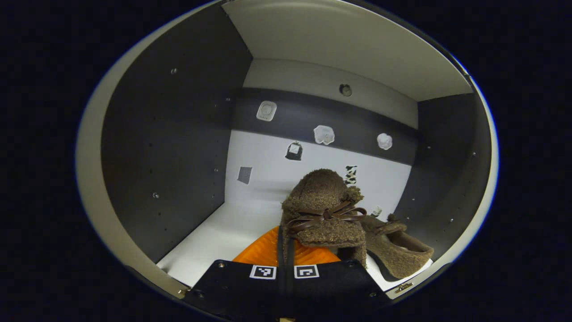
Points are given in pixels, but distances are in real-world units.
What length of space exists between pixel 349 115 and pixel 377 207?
0.284 meters

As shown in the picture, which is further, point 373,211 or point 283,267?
point 373,211

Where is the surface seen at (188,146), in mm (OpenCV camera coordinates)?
(-133, -26, 161)

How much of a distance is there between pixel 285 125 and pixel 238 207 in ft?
0.792

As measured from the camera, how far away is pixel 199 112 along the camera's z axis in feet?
0.539

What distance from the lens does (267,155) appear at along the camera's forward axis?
11.65 inches

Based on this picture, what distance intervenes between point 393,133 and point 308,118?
8.61 inches

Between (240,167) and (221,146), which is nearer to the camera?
(221,146)

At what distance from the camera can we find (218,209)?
0.292 metres

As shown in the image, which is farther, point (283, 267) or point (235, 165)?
point (235, 165)

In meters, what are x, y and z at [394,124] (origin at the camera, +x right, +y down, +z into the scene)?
(0.268, -0.108, 0.265)

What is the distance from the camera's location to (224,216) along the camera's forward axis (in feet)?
0.896

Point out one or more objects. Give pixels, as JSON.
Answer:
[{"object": "bow", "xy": [324, 212]}]

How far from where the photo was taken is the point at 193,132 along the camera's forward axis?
164mm

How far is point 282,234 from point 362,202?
0.931ft

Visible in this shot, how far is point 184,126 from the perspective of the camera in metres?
0.142

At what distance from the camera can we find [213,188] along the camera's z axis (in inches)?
10.23

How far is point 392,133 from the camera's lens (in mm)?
270
